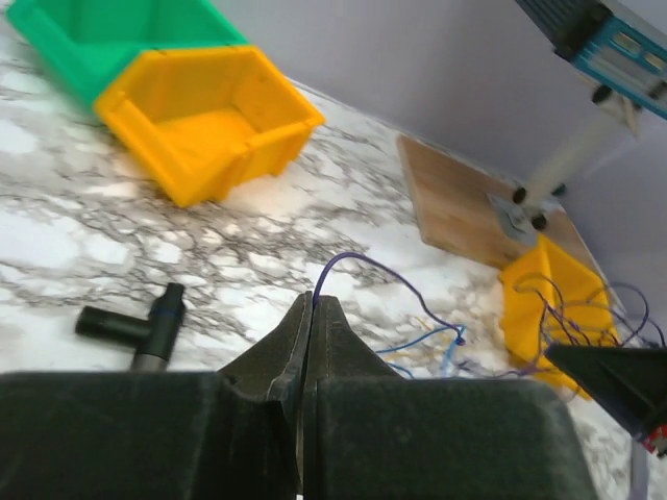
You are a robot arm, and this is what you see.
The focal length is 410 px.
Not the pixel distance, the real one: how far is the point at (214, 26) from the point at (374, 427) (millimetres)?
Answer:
roughly 518 mm
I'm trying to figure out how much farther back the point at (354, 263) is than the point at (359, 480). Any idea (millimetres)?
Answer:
roughly 422 mm
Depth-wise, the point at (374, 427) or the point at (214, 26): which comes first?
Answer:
the point at (374, 427)
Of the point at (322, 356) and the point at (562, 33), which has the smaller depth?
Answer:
the point at (322, 356)
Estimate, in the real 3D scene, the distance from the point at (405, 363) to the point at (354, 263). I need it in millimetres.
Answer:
roughly 119 mm
